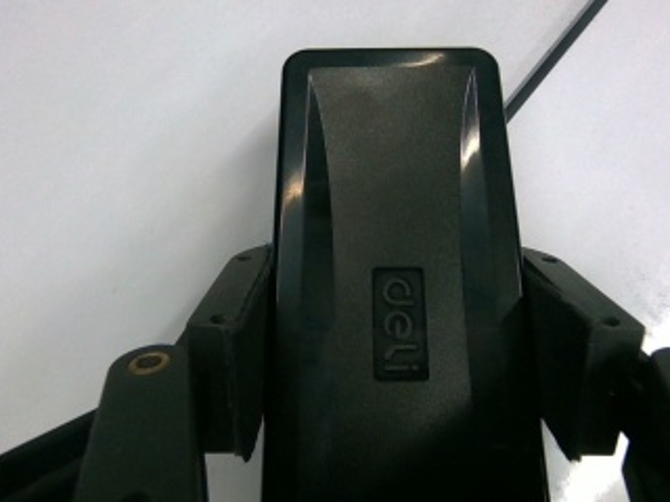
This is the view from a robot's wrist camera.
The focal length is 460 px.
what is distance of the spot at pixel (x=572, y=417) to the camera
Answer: Approximately 0.066 metres.
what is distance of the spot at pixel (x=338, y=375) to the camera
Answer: Approximately 0.074 metres.
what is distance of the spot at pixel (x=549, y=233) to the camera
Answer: Approximately 0.119 metres.
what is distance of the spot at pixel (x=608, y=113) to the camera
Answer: Approximately 0.127 metres.
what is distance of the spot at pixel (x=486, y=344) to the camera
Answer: Approximately 0.075 metres.
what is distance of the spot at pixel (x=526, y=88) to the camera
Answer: Approximately 0.132 metres.
